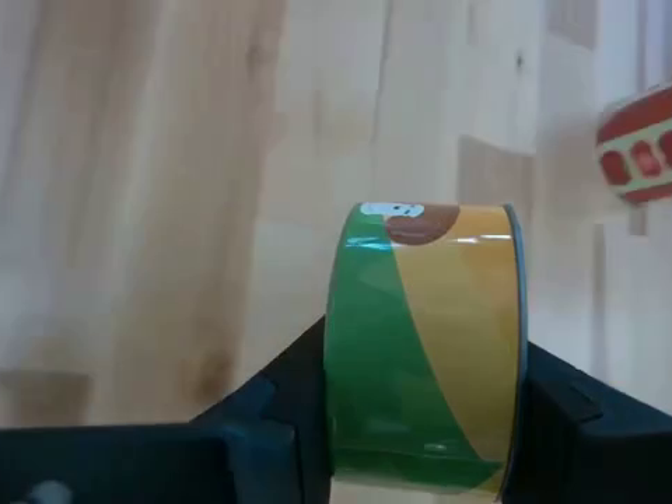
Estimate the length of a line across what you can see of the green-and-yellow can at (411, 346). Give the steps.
Real size ≈ 3.3 cm
Opposite edges: (325, 344), (524, 350)
Size in the image = √((524 - 325)² + (350 - 344)²) = 199 px
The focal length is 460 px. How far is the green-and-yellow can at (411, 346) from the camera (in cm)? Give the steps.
Depth = focal length · real size / size in the image = 460 · 3.3 / 199 = 7.6 cm
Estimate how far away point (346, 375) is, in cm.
7.6
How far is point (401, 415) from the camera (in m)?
0.075
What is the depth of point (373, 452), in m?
0.077
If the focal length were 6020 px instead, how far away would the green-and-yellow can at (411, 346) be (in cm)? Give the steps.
Depth = focal length · real size / size in the image = 6020 · 3.3 / 199 = 99.8 cm
